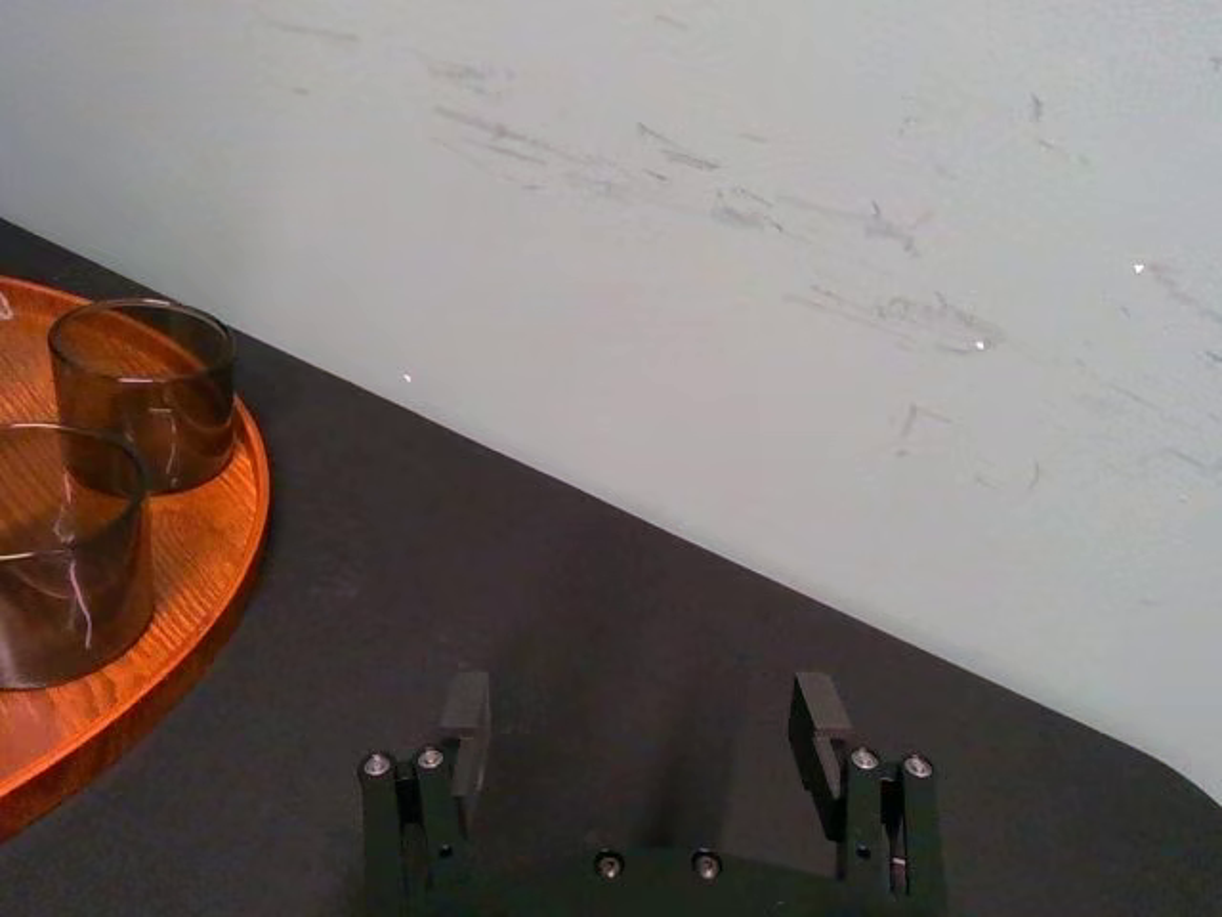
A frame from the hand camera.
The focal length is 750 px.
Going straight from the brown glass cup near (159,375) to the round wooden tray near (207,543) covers 7.0 centimetres.
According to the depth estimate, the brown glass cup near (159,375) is 29.4 centimetres from the camera.
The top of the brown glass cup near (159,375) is 6.4 centimetres above the table.
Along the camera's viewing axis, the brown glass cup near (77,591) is 22.8 centimetres out.
